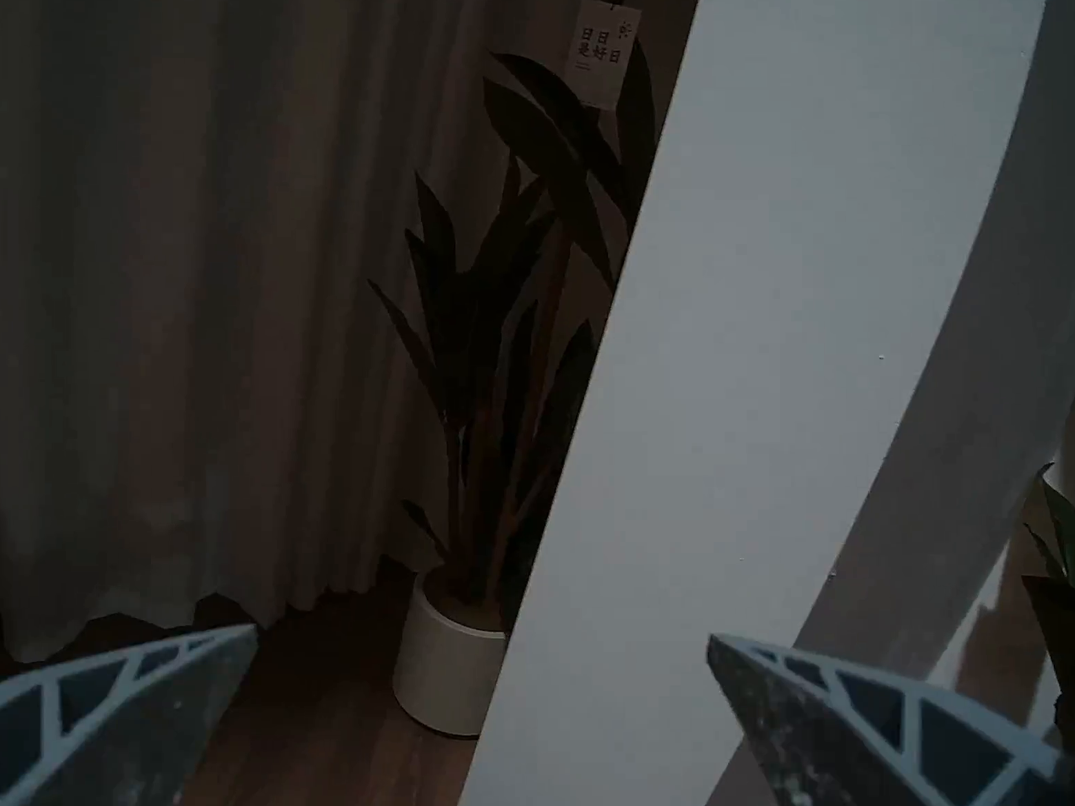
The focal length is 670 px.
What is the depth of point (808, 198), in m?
0.349
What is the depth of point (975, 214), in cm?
28.4
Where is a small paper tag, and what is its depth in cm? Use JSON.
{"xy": [601, 48], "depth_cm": 80.7}
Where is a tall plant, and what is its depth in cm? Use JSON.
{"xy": [576, 171], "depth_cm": 80.1}
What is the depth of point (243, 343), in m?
1.001
